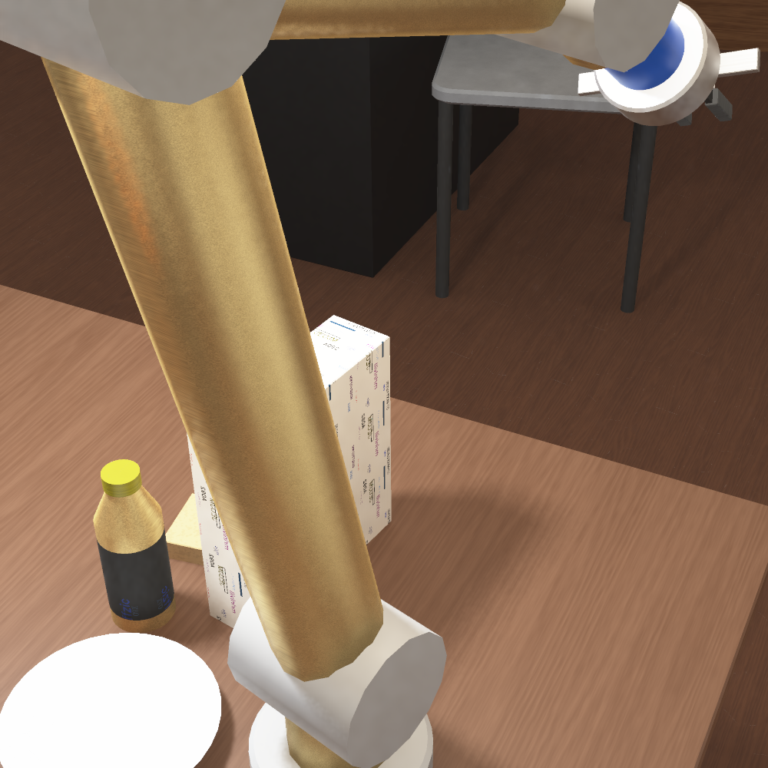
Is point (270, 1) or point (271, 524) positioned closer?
point (270, 1)

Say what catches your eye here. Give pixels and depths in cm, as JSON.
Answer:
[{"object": "bottle", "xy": [133, 551], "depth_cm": 100.0}]

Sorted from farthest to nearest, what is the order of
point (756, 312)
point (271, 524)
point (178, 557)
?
point (756, 312) → point (178, 557) → point (271, 524)

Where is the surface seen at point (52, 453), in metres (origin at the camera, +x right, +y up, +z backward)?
(-0.321, -0.067, -1.243)

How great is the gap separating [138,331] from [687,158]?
81.85 inches

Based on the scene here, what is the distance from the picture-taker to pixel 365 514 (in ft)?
3.652

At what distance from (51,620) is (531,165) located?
2284 millimetres

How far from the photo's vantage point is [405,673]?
0.840m

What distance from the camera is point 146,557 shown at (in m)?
1.009

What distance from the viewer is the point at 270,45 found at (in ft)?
8.238

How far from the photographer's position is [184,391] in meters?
0.644

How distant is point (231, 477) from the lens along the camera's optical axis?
0.682 metres

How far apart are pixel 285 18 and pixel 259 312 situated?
0.446 feet

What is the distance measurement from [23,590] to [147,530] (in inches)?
6.66

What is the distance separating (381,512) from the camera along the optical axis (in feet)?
3.729

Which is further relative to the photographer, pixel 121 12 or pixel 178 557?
pixel 178 557

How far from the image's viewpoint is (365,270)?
2.712 metres

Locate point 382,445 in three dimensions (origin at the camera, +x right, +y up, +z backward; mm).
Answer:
(-1, -52, -1095)
